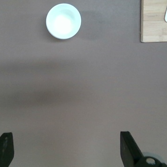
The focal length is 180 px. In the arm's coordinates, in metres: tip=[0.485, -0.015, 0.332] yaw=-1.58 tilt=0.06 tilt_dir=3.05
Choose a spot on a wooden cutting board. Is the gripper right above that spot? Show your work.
Wooden cutting board: at (157, 11)
Going straight down, the gripper lands at: (73, 68)
Gap right in the picture ≈ 0.218 m
Gap up in the picture ≈ 0.148 m
Picture right, in the arm's axes = (cos(yaw), sin(yaw)) = (cos(-1.58), sin(-1.58)) = (-0.009, -1.000)
Picture up, in the arm's axes = (-sin(yaw), cos(yaw)) = (1.000, -0.009)
Move = gap right × picture right + gap up × picture up = 0.218 × (-0.009, -1.000) + 0.148 × (1.000, -0.009) = (0.146, -0.219) m
Goal = tip + move = (0.485, -0.015) + (0.146, -0.219) = (0.631, -0.234) m
Distance to move = √(0.146² + (-0.219)²) = 0.263 m
Lined up (within 0.02 m)? 0.263 ≥ 0.02, so no
